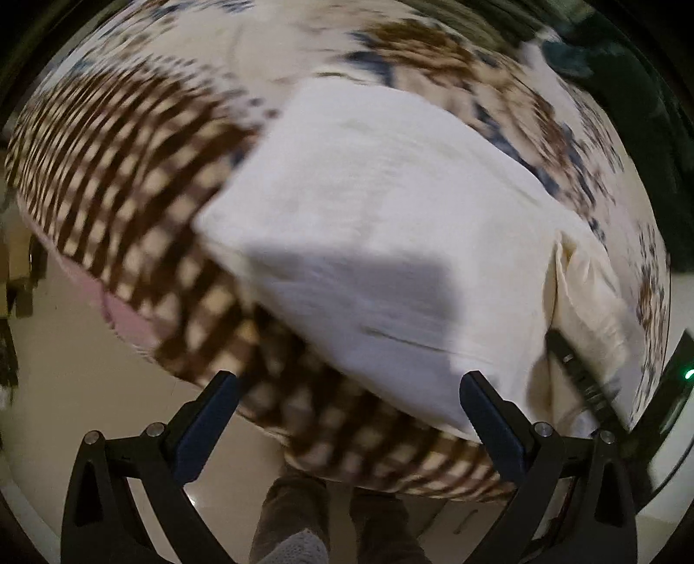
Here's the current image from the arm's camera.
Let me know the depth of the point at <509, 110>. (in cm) The picture puts the point at <509, 110> at a depth of 23.0 centimeters.
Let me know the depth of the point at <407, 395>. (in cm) The picture puts the point at <407, 395> at a depth of 16.1 centimeters.
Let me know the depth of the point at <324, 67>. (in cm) The picture puts the point at <324, 67> at a depth of 18.8 centimeters.
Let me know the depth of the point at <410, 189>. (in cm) The picture puts the point at <410, 189> at a depth of 18.5 centimeters.
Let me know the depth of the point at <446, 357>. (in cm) The picture puts the point at <446, 357> at a depth of 17.2 centimeters.
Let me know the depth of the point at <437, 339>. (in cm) The picture puts the point at <437, 339> at a depth of 17.2 centimeters.
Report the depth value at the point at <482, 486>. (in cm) The point at <482, 486> is at a depth of 19.4 centimeters.
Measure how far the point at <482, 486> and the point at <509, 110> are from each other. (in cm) Measured point to point, the point at <482, 486> and the point at <509, 110> are 44.0 centimeters apart.
